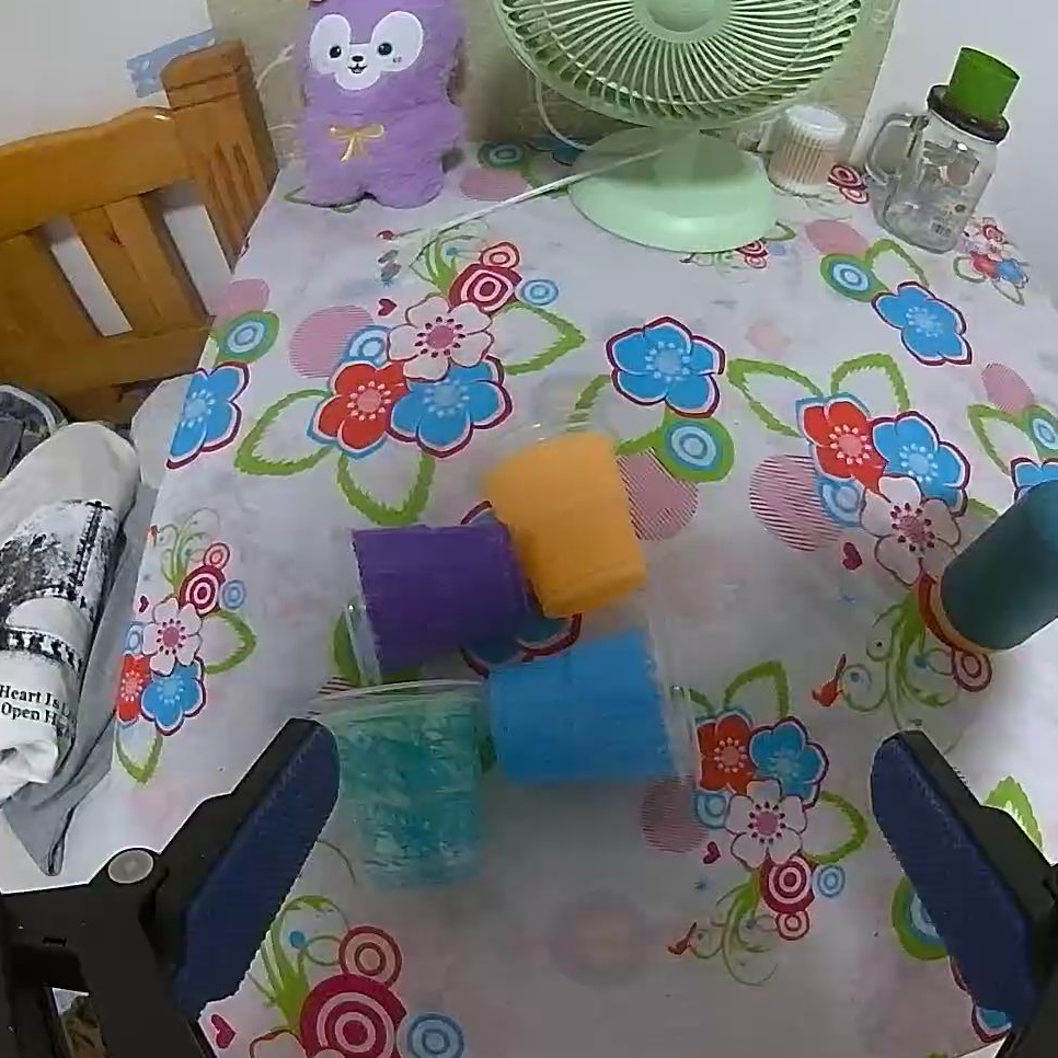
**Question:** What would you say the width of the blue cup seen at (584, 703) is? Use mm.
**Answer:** 69

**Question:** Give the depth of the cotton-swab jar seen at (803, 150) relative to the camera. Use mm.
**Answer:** 490

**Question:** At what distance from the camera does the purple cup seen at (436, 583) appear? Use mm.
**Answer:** 277

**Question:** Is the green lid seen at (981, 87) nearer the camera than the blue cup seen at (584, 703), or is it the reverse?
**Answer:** blue cup

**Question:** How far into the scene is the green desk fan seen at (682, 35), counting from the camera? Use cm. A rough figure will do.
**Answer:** 29

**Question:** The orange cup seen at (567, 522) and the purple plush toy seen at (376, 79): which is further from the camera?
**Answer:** purple plush toy

